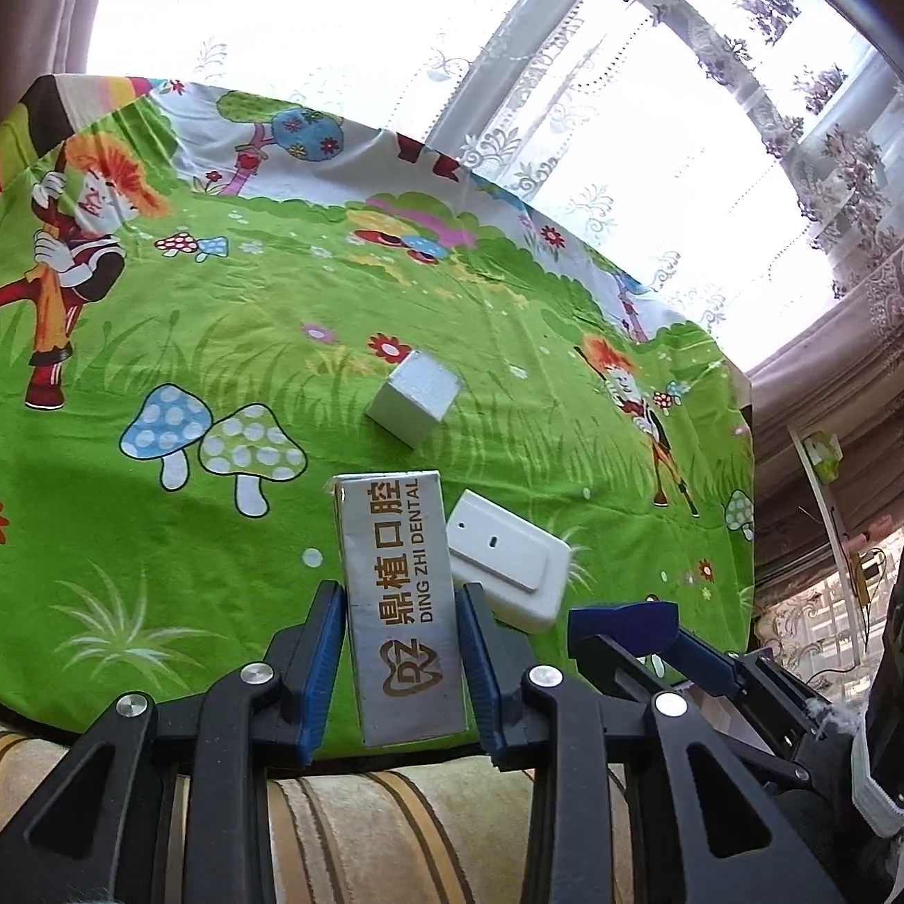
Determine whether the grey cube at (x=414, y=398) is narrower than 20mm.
no
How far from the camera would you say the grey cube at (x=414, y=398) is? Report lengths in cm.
24.3
